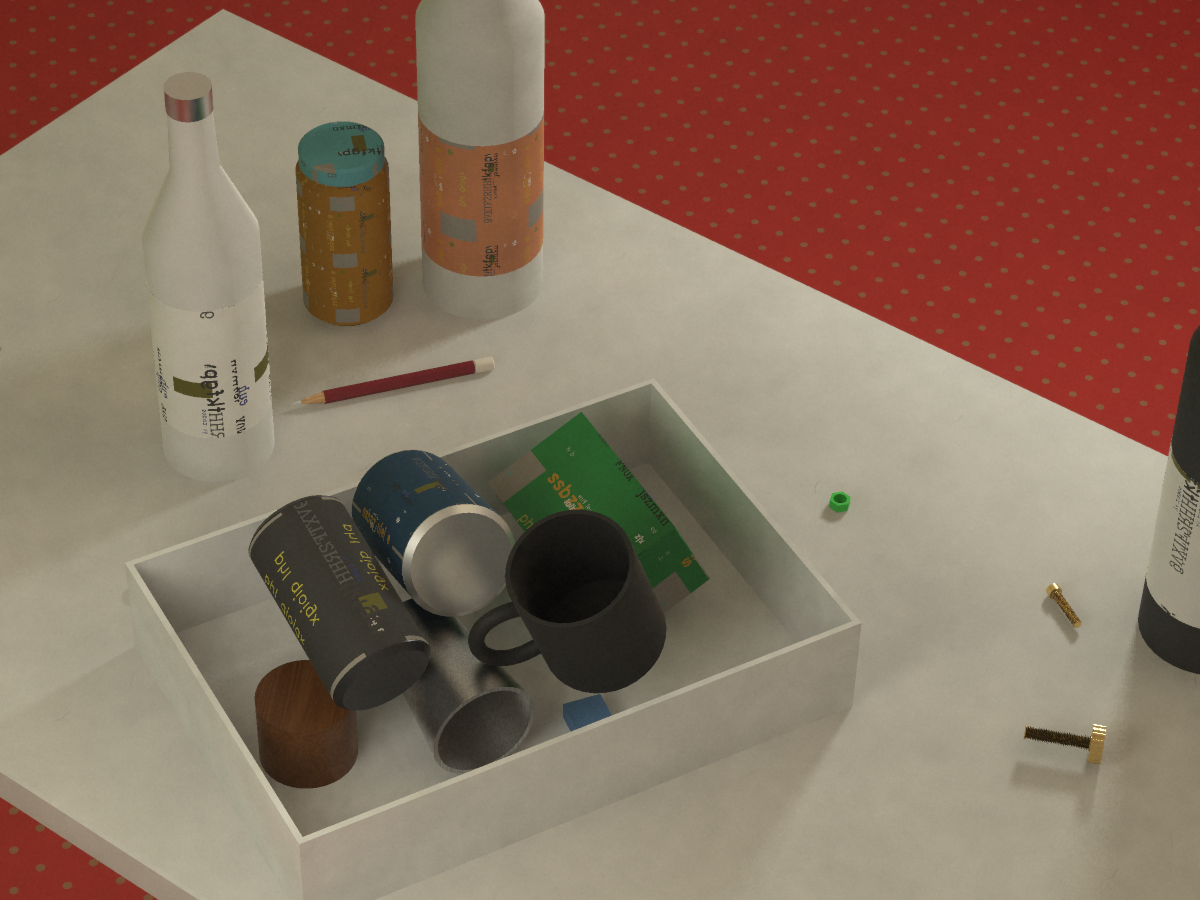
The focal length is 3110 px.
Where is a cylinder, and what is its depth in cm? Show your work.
Pixel: (303, 728)
Edge pixels: (301, 660), (312, 787)
Apparent size = √((312 − 301)² + (787 − 660)²) = 127 px
Physical size ≈ 7.8 cm
Depth = focal length × physical size ÷ apparent size = 3110 × 7.8 ÷ 127 = 191.0 cm
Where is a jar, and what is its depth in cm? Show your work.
Pixel: (344, 223)
Edge pixels: (339, 122), (349, 325)
Apparent size = √((349 − 339)² + (325 − 122)²) = 203 px
Physical size ≈ 14.8 cm
Depth = focal length × physical size ÷ apparent size = 3110 × 14.8 ÷ 203 = 226.7 cm
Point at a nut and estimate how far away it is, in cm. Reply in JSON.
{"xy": [840, 498], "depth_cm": 210.5}
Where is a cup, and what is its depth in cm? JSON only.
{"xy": [464, 699], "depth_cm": 187.0}
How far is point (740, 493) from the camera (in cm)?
200.7
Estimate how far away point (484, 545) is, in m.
1.910
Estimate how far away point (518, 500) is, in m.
2.007
